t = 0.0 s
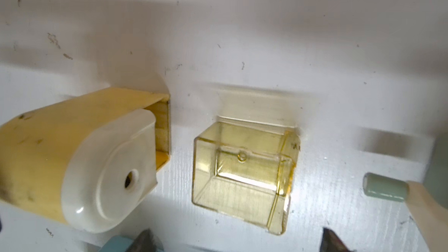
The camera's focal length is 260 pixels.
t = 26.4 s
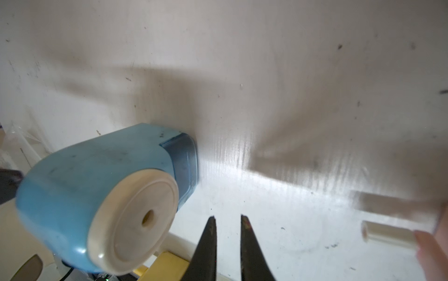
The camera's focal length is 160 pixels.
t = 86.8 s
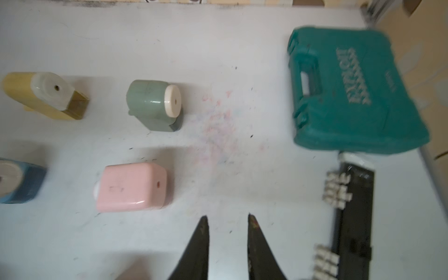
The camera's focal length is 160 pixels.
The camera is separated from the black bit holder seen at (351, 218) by 0.23 m.
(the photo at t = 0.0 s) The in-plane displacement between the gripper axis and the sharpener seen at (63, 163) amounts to 0.07 m to the left and 0.02 m up.
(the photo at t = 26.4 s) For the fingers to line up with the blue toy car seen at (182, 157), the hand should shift 0.03 m to the left.
